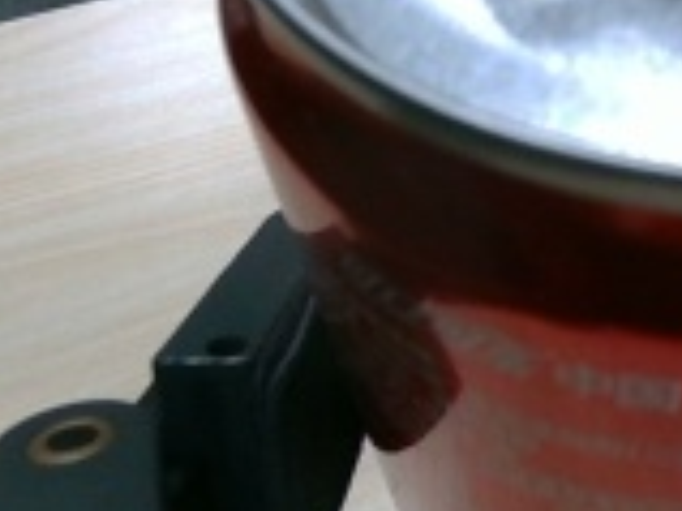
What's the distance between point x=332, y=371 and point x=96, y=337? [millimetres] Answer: 182 mm
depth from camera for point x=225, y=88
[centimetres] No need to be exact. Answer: 30 cm
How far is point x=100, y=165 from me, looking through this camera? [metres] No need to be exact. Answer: 0.29 m
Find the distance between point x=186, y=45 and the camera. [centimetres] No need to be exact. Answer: 32 cm
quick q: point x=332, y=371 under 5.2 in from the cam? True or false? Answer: true
